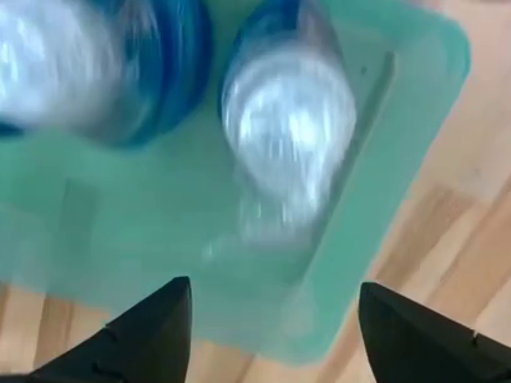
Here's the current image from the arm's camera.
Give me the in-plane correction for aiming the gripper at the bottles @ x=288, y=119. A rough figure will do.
right 0 centimetres and up 5 centimetres
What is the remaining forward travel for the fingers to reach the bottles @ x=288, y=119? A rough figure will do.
approximately 2 centimetres
